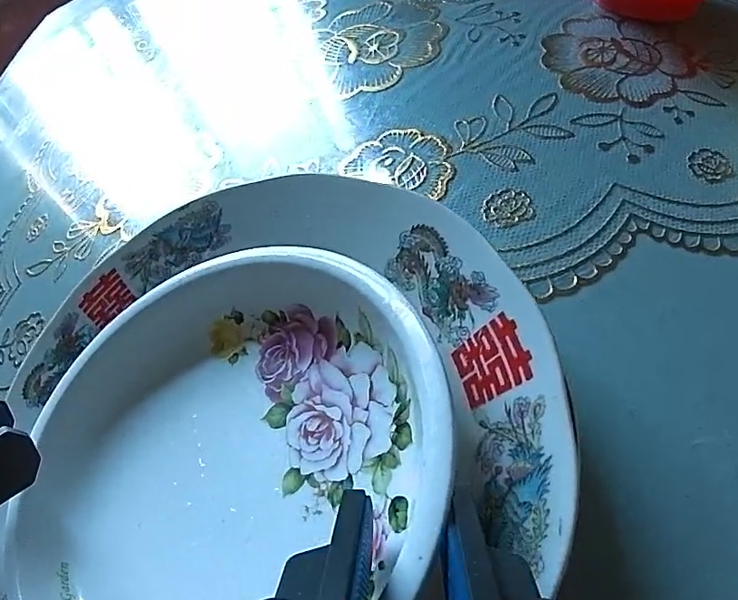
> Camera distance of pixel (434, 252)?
Approx. 163 millimeters
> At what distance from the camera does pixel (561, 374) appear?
Approx. 126 millimeters
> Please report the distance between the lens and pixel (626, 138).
Approx. 224 millimeters
